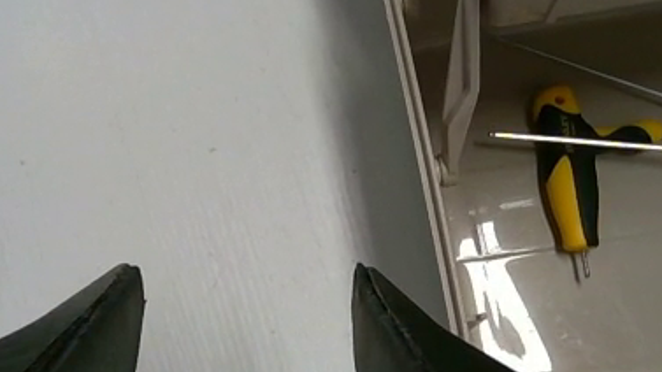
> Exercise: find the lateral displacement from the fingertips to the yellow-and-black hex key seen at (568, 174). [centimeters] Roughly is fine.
14 centimeters to the right
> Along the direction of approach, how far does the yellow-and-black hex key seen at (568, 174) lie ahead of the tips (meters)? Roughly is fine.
Around 0.13 meters
